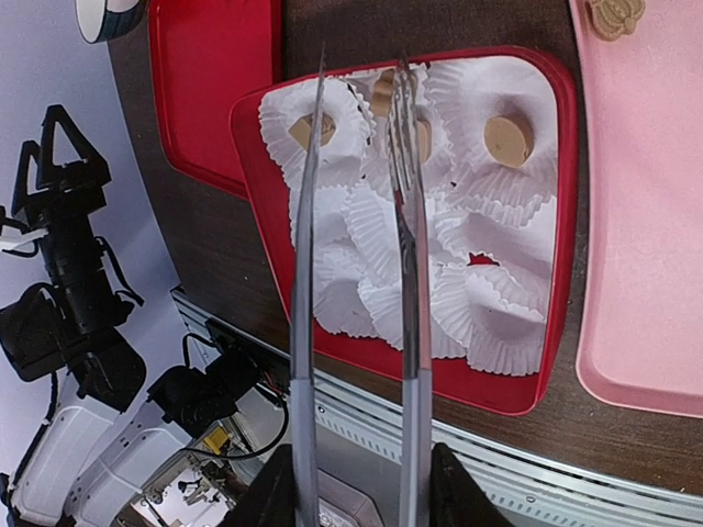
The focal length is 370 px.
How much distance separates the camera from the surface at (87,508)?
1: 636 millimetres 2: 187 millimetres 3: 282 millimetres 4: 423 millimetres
3
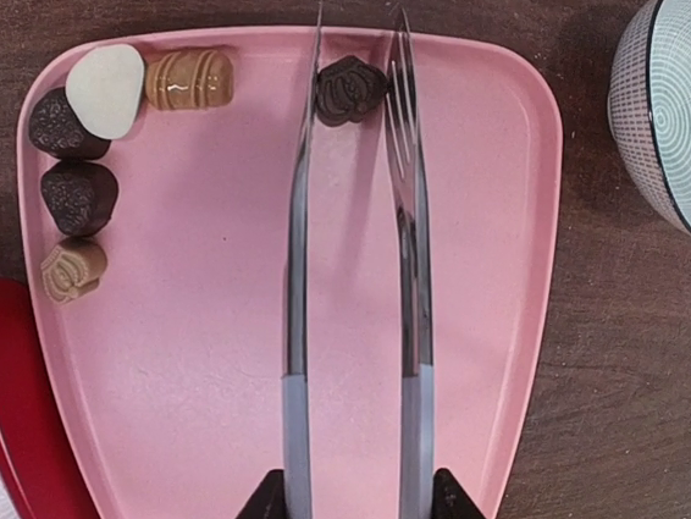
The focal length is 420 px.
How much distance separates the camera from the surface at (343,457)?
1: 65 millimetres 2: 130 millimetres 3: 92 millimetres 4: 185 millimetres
4
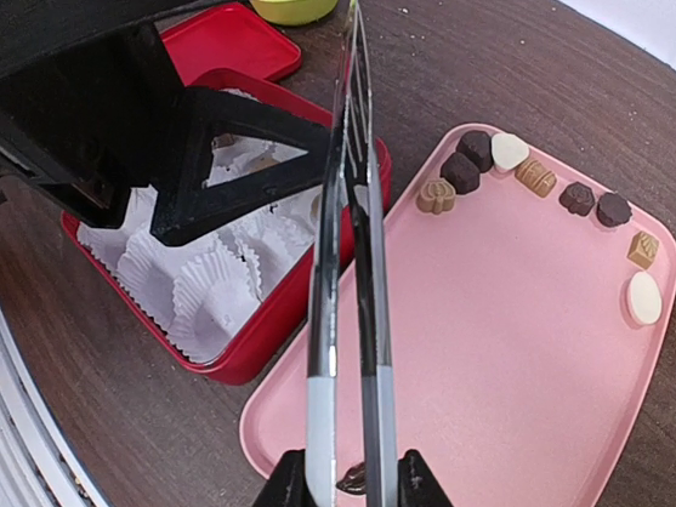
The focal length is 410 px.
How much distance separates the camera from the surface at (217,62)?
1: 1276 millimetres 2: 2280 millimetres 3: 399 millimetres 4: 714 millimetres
3
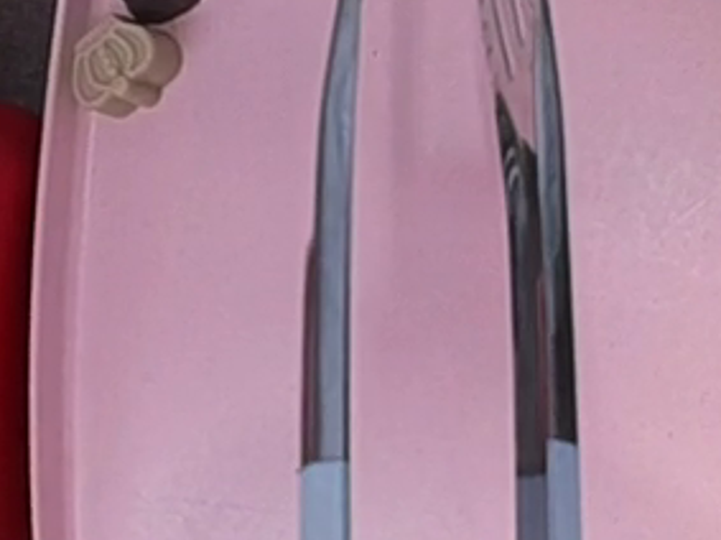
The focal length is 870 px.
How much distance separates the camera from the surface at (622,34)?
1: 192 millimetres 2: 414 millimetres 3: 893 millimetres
1
